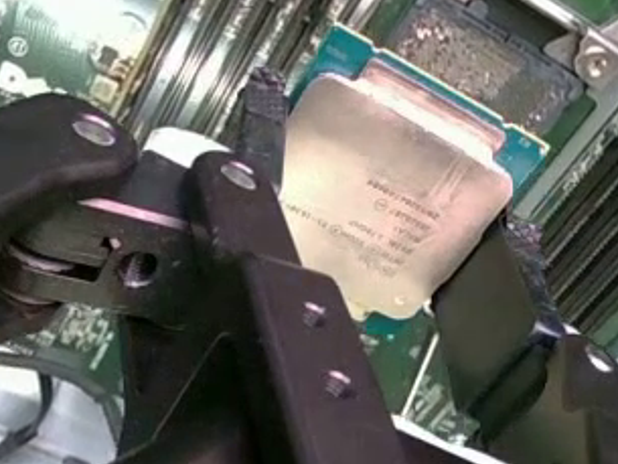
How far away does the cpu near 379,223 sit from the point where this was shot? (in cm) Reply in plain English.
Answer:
Estimated at 14.8 centimeters.
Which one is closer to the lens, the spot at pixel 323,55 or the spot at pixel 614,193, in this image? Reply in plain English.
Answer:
The spot at pixel 323,55 is closer.
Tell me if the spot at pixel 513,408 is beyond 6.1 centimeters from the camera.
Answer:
Yes
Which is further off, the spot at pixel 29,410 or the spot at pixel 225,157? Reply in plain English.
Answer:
Looks like the spot at pixel 29,410.
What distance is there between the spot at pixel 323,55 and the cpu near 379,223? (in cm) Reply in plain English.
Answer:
About 3.2 centimeters.
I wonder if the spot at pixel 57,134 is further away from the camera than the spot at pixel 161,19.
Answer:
No
